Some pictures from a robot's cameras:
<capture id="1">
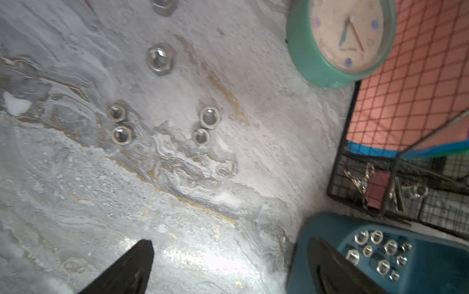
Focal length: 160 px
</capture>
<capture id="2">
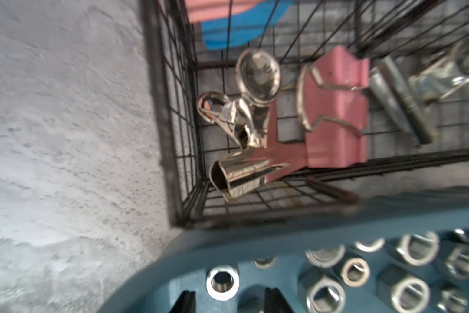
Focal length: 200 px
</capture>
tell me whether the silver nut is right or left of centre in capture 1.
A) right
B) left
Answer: B
